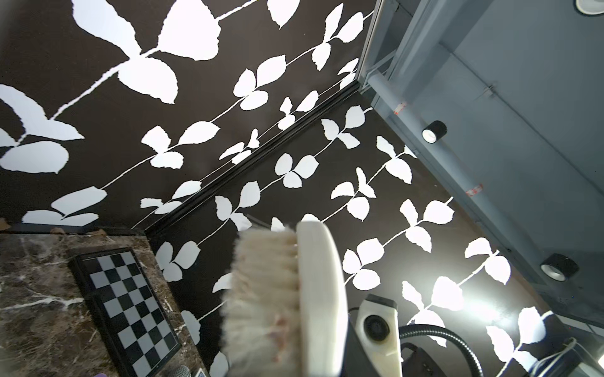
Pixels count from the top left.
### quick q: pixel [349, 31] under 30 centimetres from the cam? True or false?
false

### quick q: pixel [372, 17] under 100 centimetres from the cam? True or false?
true

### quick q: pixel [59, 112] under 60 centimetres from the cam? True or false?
true

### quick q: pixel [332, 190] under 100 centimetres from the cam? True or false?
true

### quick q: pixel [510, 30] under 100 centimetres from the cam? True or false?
false

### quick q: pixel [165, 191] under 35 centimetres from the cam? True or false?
false

